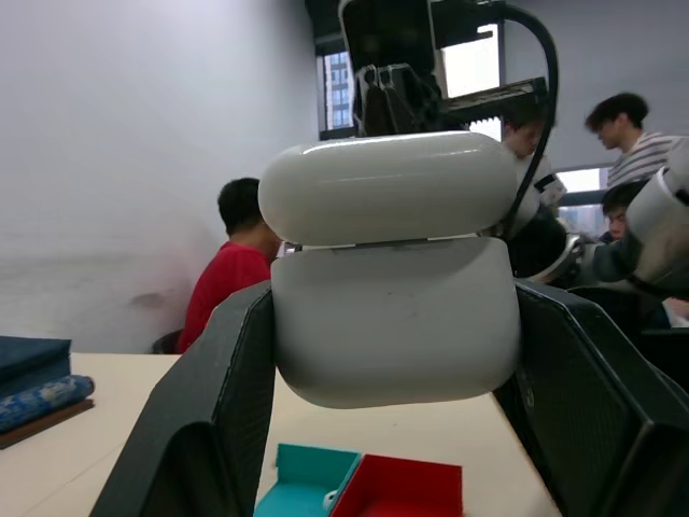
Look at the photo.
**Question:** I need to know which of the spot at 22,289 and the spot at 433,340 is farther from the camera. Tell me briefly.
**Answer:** I think the spot at 22,289.

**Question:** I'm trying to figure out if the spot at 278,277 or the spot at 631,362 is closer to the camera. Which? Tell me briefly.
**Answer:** The spot at 631,362 is closer to the camera.

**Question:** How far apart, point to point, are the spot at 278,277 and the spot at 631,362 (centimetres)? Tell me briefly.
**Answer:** Close to 6.6 cm.

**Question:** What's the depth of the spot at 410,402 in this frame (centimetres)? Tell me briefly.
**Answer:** That's 8.9 cm.

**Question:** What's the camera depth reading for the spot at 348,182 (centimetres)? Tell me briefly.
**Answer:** About 8.1 cm.

